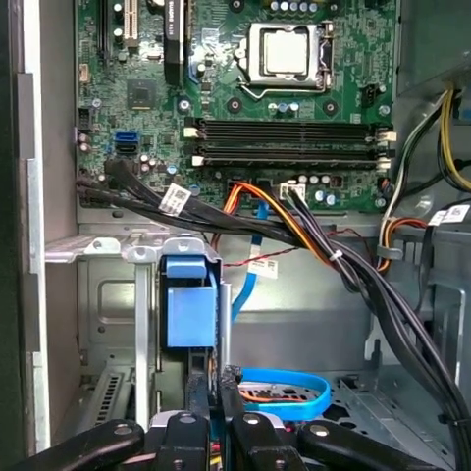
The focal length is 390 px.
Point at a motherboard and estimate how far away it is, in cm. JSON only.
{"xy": [211, 93], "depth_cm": 29.5}
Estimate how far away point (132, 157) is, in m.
0.29
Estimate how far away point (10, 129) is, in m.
0.14
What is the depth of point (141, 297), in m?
0.17
